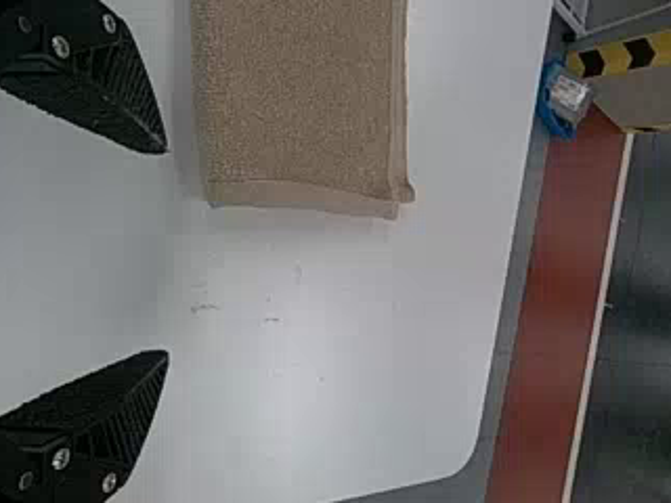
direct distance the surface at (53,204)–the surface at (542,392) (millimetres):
2448
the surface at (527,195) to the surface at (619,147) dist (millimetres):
1045
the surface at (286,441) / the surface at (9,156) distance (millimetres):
237
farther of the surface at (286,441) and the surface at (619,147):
surface at (619,147)
